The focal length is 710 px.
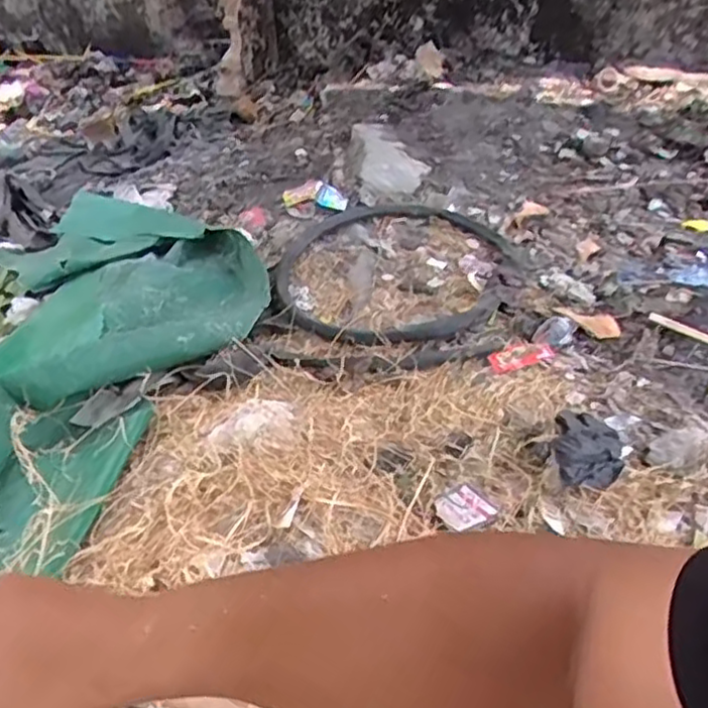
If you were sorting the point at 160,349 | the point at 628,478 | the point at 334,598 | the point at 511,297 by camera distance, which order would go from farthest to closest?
the point at 511,297
the point at 160,349
the point at 628,478
the point at 334,598

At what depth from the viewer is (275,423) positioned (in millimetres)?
1094

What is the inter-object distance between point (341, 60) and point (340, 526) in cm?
227.6

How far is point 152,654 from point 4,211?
74.25 inches

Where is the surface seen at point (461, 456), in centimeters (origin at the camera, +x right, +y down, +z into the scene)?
(16.4, 15.6, 108.3)

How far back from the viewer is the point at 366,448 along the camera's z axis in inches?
41.70

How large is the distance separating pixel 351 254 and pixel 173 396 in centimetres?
58.7

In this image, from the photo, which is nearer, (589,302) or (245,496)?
(245,496)

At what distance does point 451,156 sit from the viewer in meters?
2.14

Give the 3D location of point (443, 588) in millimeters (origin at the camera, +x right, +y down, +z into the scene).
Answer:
(43, 114, 344)

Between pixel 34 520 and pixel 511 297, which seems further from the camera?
pixel 511 297

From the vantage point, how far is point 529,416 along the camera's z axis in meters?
1.18

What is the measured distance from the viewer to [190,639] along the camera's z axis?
1.108ft

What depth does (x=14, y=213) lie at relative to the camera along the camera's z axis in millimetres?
1925

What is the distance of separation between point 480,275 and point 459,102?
1155mm

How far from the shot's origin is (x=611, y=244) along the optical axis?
1.72m

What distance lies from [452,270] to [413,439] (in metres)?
0.59

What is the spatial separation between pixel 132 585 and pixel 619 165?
181.1cm

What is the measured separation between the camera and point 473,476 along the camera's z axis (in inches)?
41.35

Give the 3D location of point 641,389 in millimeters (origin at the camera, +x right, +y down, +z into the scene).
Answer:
(508, 63, 1255)

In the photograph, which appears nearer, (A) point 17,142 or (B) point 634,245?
(B) point 634,245

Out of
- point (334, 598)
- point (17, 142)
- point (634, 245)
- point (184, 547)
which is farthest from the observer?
point (17, 142)

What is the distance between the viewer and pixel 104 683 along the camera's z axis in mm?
333
